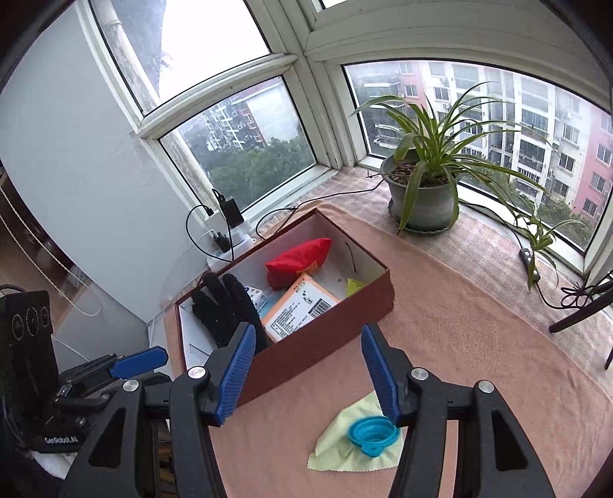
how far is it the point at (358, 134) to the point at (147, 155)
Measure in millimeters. Approx. 530 millimeters
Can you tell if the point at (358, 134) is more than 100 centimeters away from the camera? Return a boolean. False
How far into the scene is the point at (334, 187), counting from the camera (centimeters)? Approx. 61.6 centimeters
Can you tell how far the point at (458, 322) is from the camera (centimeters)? Approx. 28.8 centimeters
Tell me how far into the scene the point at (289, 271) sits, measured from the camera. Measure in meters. Approx. 0.348 meters
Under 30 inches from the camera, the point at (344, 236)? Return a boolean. True
